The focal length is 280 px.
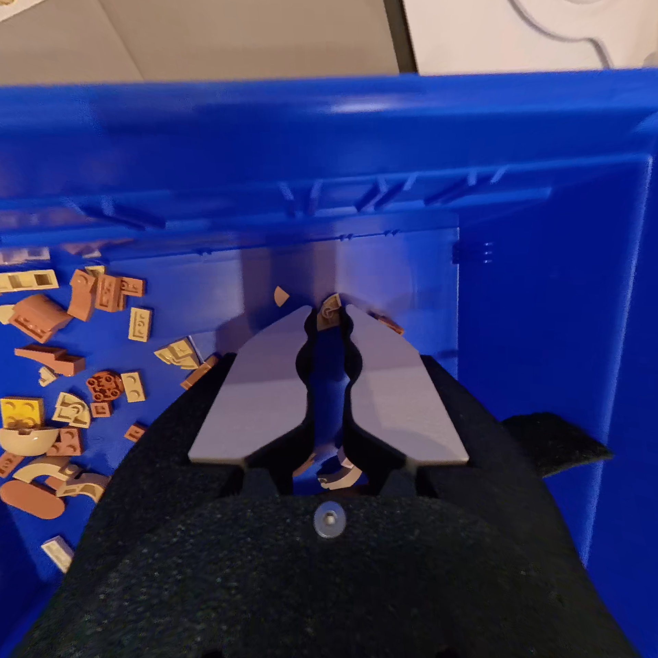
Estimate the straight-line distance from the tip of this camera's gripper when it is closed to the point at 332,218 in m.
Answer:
0.057

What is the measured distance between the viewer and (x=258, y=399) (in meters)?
0.078

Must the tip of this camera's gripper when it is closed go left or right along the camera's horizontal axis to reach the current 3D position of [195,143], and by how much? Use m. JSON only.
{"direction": "left", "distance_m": 0.021}

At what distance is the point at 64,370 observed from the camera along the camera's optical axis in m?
0.132

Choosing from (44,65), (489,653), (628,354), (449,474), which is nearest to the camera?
(489,653)

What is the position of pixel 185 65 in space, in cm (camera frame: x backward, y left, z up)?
(-11.9, 6.2, 11.3)

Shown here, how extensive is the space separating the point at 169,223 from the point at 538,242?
12.8 cm

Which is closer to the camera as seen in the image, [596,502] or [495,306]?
[596,502]

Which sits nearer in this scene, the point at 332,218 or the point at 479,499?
the point at 479,499

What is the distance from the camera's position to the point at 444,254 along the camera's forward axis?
0.148m

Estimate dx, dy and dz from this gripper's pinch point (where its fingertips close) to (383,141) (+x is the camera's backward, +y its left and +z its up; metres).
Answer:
(0.095, -0.010, 0.024)

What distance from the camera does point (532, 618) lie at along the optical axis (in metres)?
0.040

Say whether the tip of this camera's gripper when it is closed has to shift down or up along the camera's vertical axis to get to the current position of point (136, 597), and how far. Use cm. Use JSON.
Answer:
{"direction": "down", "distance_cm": 4.9}

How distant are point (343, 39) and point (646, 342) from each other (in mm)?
163

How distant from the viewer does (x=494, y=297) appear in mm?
129

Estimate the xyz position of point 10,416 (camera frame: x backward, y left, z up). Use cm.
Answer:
(-13.8, 15.9, -4.4)

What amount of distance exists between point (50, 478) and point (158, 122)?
0.196 metres

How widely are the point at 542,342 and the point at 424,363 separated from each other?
5.5 centimetres

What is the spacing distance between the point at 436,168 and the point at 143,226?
0.079 m

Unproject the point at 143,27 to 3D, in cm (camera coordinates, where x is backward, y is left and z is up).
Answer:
(-11.4, 7.7, 12.4)

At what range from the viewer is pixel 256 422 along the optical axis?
0.234ft

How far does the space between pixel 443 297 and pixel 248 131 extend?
0.136m

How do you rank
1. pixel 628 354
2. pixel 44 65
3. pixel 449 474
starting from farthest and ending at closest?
pixel 44 65 → pixel 628 354 → pixel 449 474

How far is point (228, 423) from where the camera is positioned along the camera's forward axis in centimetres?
7.1

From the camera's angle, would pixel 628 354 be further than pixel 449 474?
Yes

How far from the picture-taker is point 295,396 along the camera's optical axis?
0.079 metres

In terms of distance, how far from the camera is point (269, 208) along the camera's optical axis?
0.079 metres
